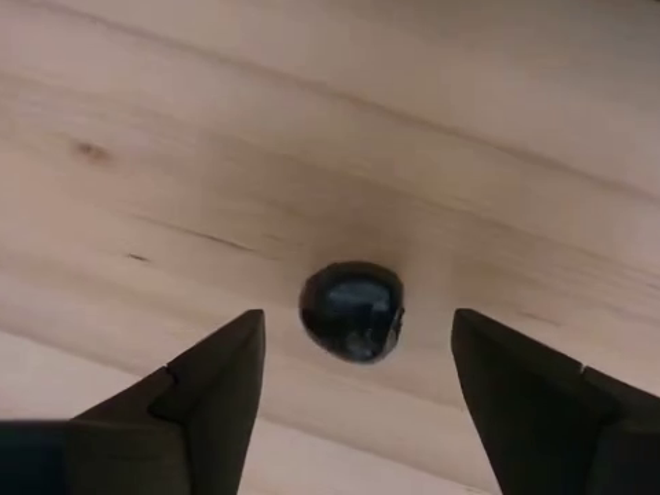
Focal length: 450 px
Looking at this photo, is point (x=498, y=365) or point (x=311, y=134) farther from where the picture was taken?

Point (x=311, y=134)

Let me know how far beyond point (x=461, y=131) point (x=356, y=444) sits along the viewing direction. Give it in m. Roughly is fine.

About 0.04 m

What's the range from the camera to point (x=393, y=113), in m? Roughly is fine.

About 0.11 m

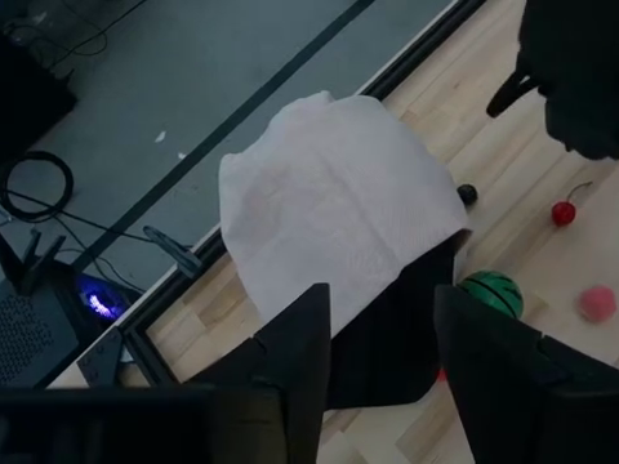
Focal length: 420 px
Looking at this photo, is point (x=286, y=147) or point (x=134, y=224) farther from where the picture was taken?

Point (x=134, y=224)

Let me know how far beyond point (x=386, y=151) point (x=7, y=61) sits along the viewing direction. Give it in m. Roughly is fine.

About 1.47 m

What's the range from the camera to point (x=205, y=61), in m? Roughly is fine.

About 1.93 m

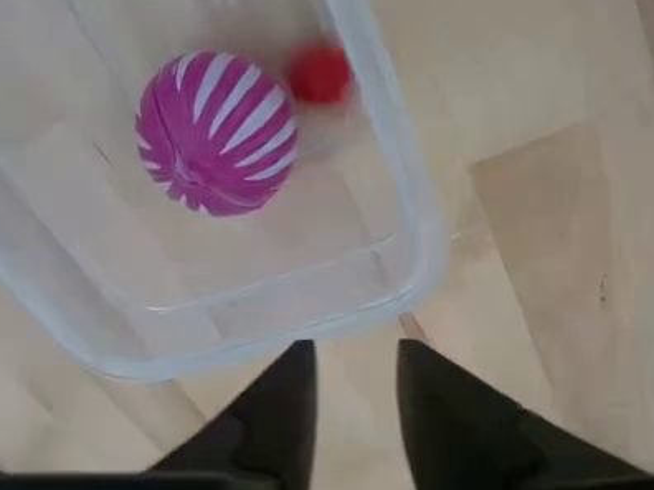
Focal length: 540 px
Looking at this photo, is point (x=30, y=345) or point (x=70, y=466) farther from where the picture was taken?

Point (x=70, y=466)

What's the range from the camera to point (x=497, y=238), in m? Roughly is fine.

About 0.23 m

